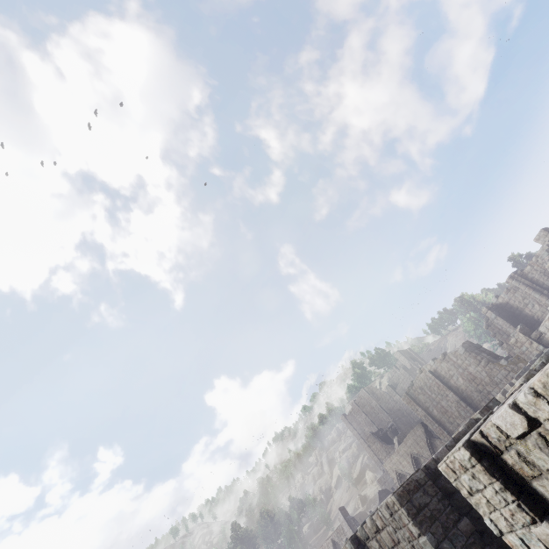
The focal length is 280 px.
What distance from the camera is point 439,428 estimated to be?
29848mm

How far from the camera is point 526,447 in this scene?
4.69m

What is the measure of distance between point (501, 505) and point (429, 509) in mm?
3383

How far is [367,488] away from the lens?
80.1 metres

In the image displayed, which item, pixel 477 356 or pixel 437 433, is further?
pixel 437 433

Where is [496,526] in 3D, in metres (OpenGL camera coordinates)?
(4.31, -4.87, -5.43)

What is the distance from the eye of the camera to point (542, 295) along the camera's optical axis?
88.6 feet

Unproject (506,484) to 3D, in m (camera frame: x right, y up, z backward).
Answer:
(4.17, -3.76, -5.02)

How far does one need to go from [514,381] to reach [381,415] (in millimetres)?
47166

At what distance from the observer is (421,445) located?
3257 cm

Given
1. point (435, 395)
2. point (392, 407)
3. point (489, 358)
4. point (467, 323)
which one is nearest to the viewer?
point (489, 358)

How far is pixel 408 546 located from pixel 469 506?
210cm

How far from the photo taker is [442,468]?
6.19m

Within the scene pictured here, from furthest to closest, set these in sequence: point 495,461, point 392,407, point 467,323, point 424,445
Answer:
point 467,323, point 392,407, point 424,445, point 495,461

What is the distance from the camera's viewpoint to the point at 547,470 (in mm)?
4523

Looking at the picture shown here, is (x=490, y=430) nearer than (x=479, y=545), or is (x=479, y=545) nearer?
(x=490, y=430)

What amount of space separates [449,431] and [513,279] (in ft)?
56.3

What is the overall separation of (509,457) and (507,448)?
7.3 inches

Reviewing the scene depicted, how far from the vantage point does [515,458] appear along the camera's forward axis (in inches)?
194

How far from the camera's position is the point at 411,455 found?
33867 millimetres

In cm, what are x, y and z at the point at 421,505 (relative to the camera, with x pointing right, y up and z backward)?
(410, -641, -779)

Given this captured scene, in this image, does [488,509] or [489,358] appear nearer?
[488,509]

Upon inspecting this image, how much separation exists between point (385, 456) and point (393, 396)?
39.1 feet
